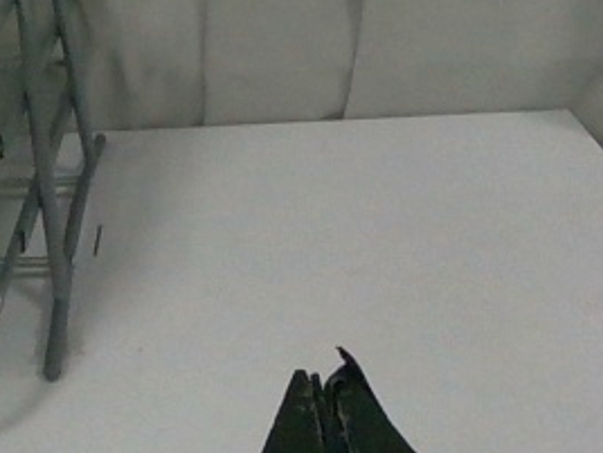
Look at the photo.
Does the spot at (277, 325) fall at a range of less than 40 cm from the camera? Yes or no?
no
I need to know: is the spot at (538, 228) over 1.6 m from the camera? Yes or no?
no
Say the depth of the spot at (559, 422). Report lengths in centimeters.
48.4 cm
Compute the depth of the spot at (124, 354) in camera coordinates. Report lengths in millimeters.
514 mm
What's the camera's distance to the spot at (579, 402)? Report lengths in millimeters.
498 mm
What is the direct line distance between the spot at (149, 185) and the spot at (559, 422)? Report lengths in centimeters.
33.7 cm
